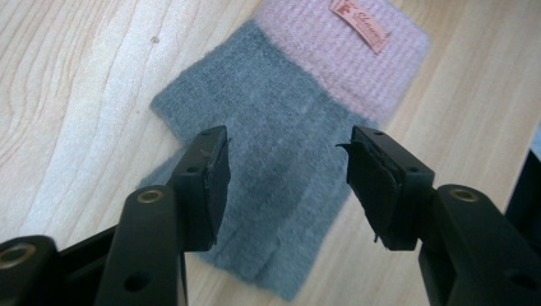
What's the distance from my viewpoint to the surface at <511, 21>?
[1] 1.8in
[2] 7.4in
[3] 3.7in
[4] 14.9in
2
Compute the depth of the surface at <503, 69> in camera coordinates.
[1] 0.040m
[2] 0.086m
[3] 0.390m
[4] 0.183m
4
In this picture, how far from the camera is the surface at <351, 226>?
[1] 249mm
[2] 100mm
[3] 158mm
3
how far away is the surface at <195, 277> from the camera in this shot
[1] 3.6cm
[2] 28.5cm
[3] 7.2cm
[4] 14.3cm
4
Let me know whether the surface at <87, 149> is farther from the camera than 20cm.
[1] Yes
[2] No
2
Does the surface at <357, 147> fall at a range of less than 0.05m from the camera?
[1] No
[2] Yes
1
